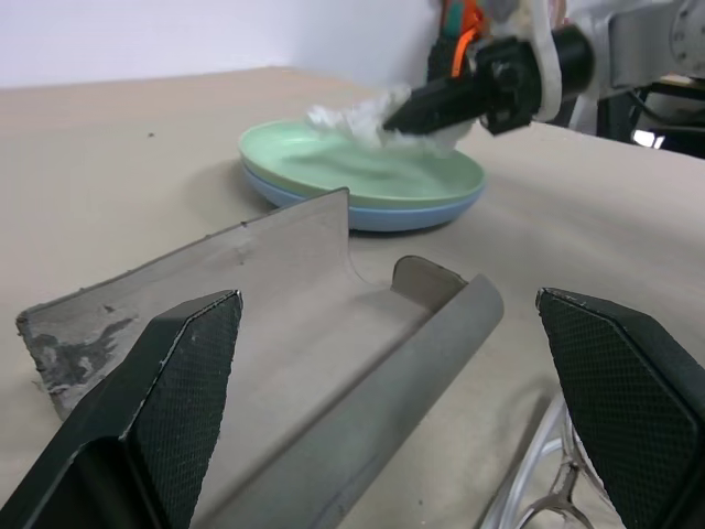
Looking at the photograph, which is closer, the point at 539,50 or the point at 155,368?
the point at 155,368

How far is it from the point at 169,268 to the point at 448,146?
0.229 metres

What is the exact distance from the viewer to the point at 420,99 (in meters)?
0.291

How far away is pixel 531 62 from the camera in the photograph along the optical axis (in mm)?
262

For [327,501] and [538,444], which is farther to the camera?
[538,444]

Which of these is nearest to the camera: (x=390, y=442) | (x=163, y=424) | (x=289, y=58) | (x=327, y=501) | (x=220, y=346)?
(x=163, y=424)

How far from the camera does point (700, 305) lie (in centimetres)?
25.3

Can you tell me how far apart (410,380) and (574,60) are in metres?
0.231

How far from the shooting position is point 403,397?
14.5cm

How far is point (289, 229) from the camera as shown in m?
0.202

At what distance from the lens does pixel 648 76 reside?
25.7cm

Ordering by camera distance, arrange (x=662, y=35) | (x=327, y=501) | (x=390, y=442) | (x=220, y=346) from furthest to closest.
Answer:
(x=662, y=35), (x=390, y=442), (x=327, y=501), (x=220, y=346)

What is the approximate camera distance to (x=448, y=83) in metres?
0.286

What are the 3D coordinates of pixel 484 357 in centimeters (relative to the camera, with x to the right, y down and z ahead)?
(6.1, 4.1, 20.0)

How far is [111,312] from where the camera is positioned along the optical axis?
0.144 m

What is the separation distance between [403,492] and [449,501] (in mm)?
15

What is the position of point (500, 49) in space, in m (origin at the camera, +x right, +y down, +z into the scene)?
(0.092, -0.136, 0.265)

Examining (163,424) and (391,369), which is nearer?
(163,424)

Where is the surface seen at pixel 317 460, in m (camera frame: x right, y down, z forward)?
(-0.009, 0.053, 0.120)

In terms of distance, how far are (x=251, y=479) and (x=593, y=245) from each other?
0.278m

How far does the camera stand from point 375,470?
0.136 meters

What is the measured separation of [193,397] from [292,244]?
0.138m
